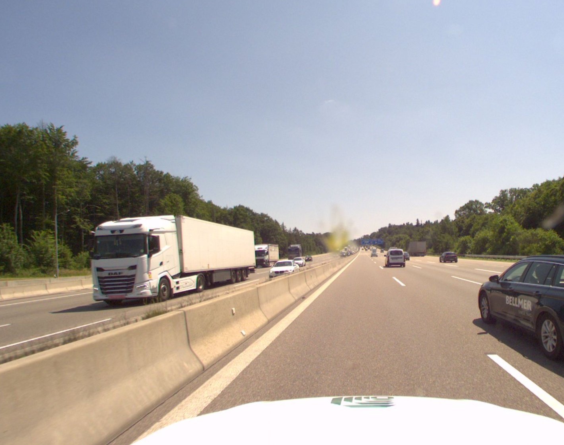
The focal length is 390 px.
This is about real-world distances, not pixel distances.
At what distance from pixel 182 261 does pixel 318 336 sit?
14.6m

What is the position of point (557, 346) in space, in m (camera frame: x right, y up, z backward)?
(3.74, -1.66, -4.55)

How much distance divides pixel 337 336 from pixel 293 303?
4.82m

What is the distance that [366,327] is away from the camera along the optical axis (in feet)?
24.5

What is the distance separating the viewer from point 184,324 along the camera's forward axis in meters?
5.30

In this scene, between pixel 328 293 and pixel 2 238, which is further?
pixel 2 238

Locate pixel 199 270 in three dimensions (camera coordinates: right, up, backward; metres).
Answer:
(-4.24, -2.60, -22.09)

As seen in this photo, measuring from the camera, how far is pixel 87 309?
1772 centimetres

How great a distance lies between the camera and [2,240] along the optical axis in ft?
195

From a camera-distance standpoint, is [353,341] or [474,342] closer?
[474,342]

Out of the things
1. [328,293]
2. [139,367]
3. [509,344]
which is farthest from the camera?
[328,293]

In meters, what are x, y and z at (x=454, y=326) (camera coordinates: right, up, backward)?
(3.45, -2.04, -7.10)

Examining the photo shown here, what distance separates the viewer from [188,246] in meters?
21.5

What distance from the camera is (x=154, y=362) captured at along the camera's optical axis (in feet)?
14.6

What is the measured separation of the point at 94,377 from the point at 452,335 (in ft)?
17.6

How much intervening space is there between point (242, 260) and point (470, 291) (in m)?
19.5

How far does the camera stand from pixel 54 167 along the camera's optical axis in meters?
86.8

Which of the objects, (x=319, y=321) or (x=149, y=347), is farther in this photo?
(x=319, y=321)

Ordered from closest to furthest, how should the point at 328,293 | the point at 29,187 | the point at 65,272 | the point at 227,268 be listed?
the point at 328,293, the point at 227,268, the point at 65,272, the point at 29,187

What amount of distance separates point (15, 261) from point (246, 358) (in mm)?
63207

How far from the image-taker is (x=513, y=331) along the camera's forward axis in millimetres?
5853

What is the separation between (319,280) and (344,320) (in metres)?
10.7

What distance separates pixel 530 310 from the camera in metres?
5.25
